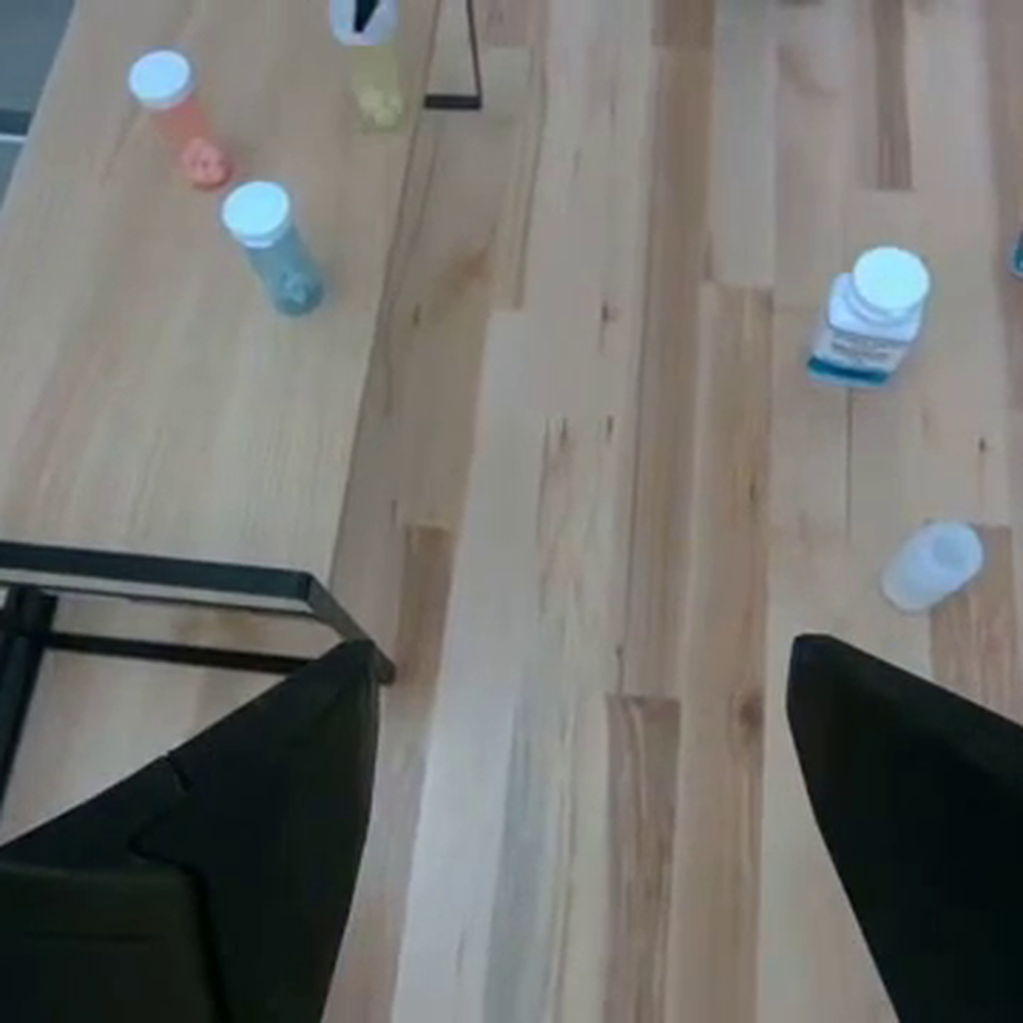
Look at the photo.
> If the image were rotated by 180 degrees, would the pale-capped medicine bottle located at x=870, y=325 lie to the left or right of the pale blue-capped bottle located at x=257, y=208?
left
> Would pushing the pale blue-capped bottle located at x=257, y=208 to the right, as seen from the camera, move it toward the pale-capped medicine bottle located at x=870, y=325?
yes
